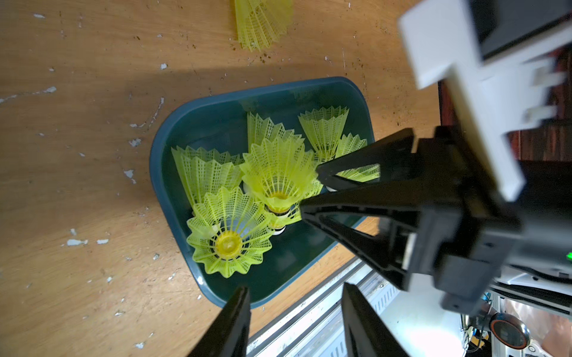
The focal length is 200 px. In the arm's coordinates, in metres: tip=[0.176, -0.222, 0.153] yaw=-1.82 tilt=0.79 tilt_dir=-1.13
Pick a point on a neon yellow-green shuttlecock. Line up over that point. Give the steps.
Neon yellow-green shuttlecock: pixel (229, 223)
Where the gripper would land: (221, 243)
Offset right in the picture: about 0.009 m
Offset up in the picture: about 0.015 m
Picture right, in the arm's axes = (cos(yaw), sin(yaw)) = (cos(-1.82), sin(-1.82)) = (-0.247, -0.969)
Picture up, in the arm's axes = (-sin(yaw), cos(yaw)) = (0.969, -0.247)
Move = offset right * picture right + offset up * picture up = 0.009 * (-0.247, -0.969) + 0.015 * (0.969, -0.247) = (0.012, -0.012) m
Target = tip + move = (0.176, -0.222) + (0.012, -0.012) = (0.188, -0.234) m
Length of the move = sqrt(0.012^2 + (-0.012)^2) = 0.017 m
Lined up already (within 0.02 m)? 0.017 < 0.02, so yes
